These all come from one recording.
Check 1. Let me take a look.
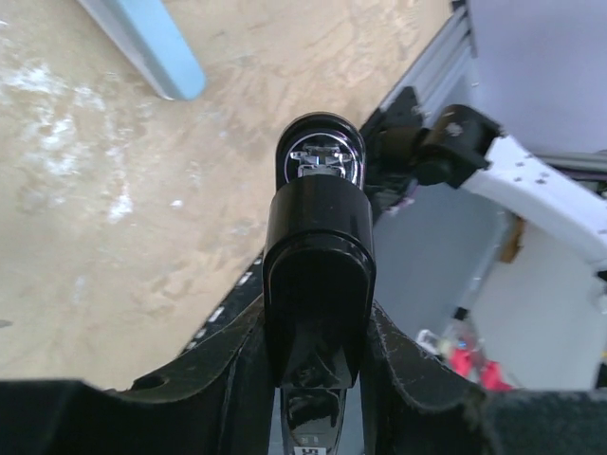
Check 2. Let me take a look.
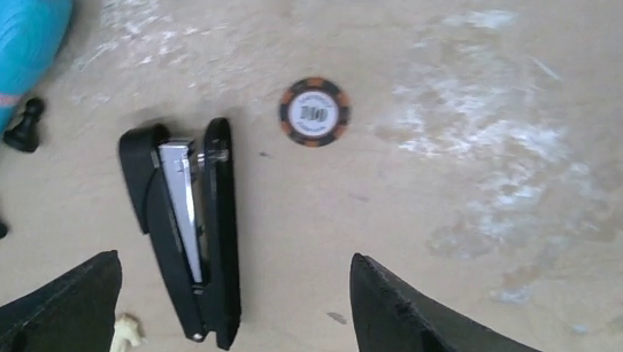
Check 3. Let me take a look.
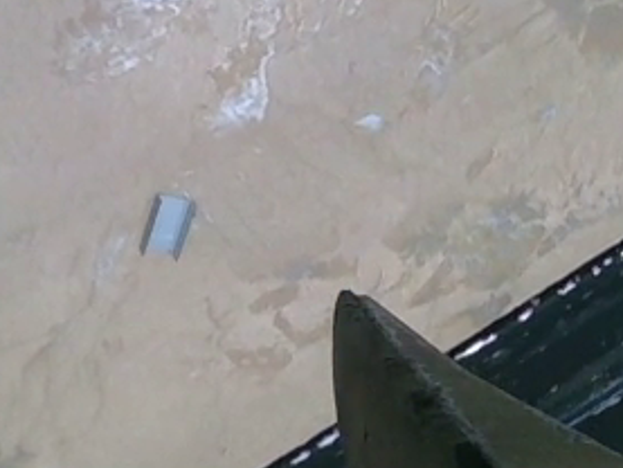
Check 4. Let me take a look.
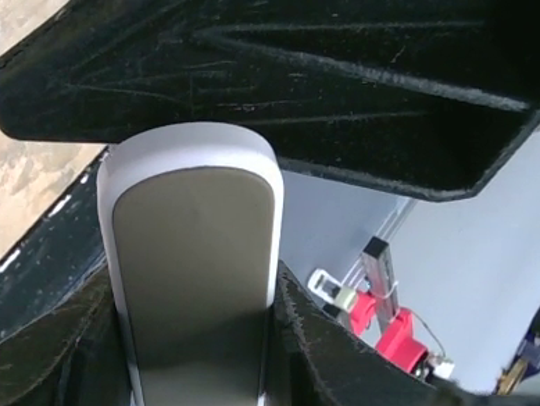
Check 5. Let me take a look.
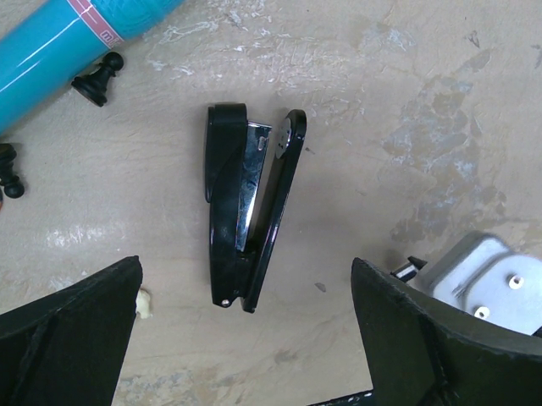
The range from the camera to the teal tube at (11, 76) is 18.3 centimeters.
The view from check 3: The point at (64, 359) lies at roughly 34.2 centimeters from the camera.
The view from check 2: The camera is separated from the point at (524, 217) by 30.0 centimeters.
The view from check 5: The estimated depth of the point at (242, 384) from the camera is 33.8 centimeters.
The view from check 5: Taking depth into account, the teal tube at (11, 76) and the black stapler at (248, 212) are 15.5 centimeters apart.
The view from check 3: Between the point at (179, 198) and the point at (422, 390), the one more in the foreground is the point at (422, 390).
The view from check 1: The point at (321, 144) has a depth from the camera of 15.0 centimeters.
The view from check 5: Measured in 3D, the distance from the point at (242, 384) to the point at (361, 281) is 25.6 centimeters.
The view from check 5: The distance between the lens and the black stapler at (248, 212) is 25.4 centimeters.
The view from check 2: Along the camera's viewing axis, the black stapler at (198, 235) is 29.3 centimeters out.
